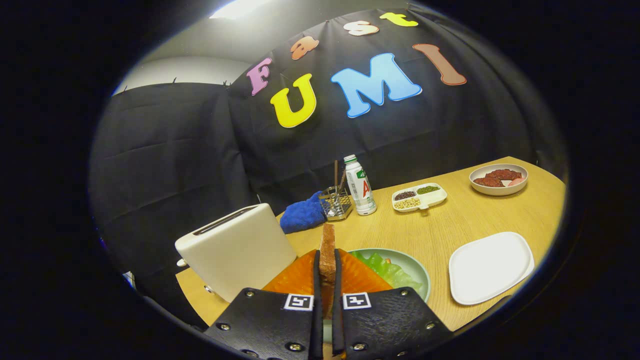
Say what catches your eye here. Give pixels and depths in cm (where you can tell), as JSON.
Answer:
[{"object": "black cloth wall", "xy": [169, 150]}, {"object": "empty white tray", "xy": [489, 267]}, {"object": "leafy greens", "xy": [387, 270]}, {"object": "toaster", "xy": [235, 247], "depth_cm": 21.8}, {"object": "green plate", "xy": [417, 272], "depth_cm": 16.6}, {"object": "bread slice", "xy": [327, 255]}]

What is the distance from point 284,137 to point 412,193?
2.336 feet

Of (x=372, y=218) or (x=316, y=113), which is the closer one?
(x=372, y=218)

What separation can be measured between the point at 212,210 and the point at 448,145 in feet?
4.287

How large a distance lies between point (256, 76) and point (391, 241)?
4.394 ft

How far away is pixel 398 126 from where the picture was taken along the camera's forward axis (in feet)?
1.889

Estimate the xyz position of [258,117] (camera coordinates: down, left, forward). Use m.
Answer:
(-0.514, 0.440, 0.907)

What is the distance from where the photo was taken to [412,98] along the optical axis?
19.71 inches

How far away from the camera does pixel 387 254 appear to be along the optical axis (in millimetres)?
233

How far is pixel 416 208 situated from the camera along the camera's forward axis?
38.6 centimetres

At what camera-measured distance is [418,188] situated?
1.657 ft

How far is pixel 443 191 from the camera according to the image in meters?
0.389

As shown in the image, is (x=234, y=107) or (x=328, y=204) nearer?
(x=328, y=204)

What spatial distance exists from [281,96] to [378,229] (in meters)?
0.916

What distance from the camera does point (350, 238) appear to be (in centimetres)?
37.9

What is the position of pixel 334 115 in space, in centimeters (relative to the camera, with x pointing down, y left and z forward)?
(-37.2, -3.7, 68.7)

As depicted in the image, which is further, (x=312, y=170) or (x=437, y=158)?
(x=312, y=170)

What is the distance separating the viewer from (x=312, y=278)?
9.3cm
